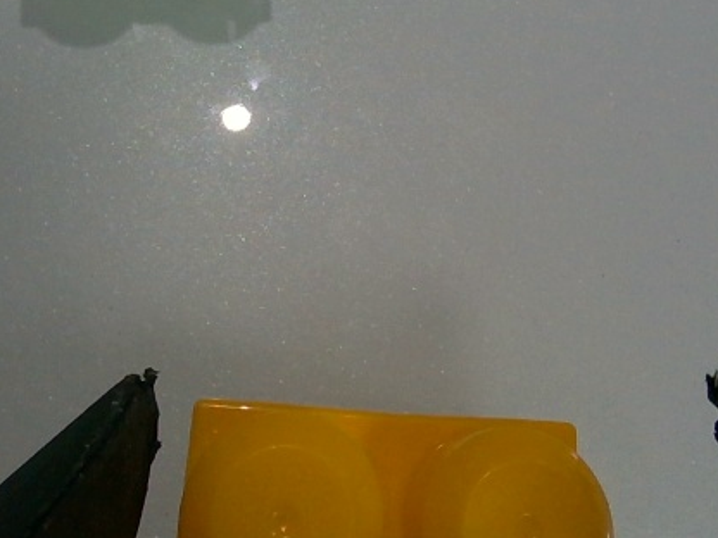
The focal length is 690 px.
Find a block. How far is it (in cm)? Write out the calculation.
Pixel: (323, 514)
Edges: (181, 507), (611, 536)
Apparent span = sqrt((611 - 181)**2 + (536 - 507)**2) = 431 px
Physical span ~ 5.7 cm
Distance = focal length * physical span / apparent span = 690 * 5.7 / 431 = 9.1 cm
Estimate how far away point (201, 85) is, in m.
0.176
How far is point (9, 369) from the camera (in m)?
0.148
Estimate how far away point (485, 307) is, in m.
0.162
